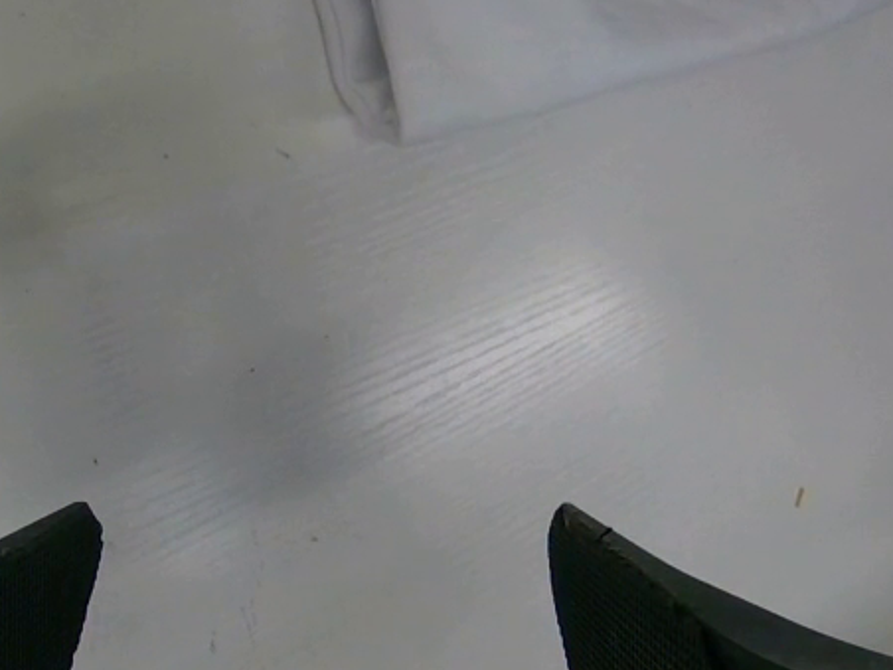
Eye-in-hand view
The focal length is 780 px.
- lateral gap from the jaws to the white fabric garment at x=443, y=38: right: 33 mm
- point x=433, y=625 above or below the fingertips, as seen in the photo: below
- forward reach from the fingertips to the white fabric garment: 158 mm
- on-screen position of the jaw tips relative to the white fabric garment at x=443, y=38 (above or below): below
